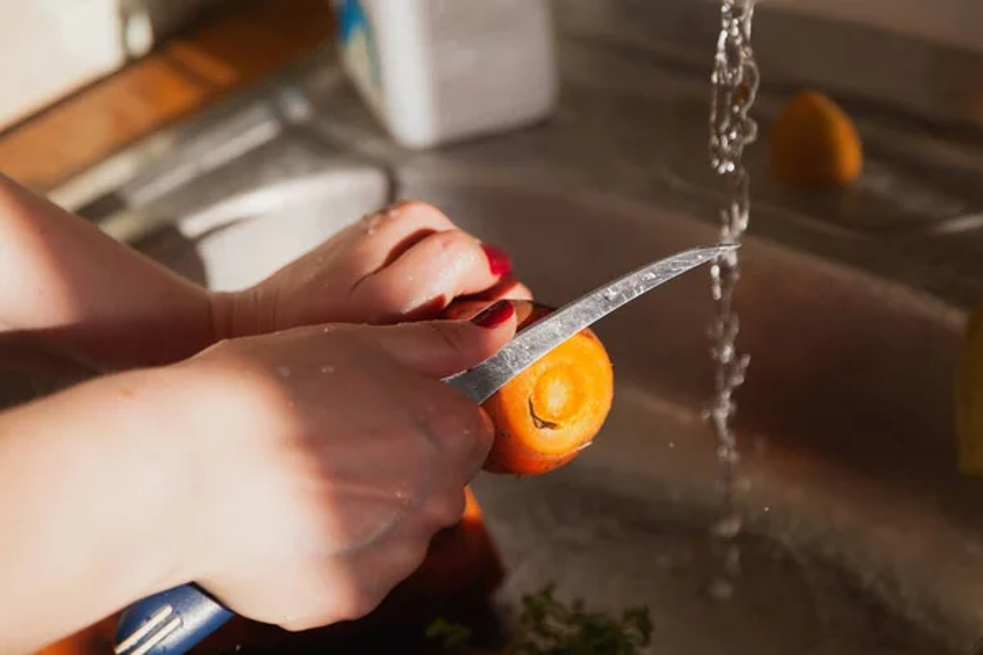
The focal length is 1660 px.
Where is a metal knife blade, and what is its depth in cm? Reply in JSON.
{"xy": [575, 323], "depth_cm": 49.8}
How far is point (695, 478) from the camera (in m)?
0.65
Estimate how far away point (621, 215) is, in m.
0.64
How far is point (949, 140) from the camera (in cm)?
65.6
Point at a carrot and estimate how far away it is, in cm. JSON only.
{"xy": [548, 400], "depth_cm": 51.2}
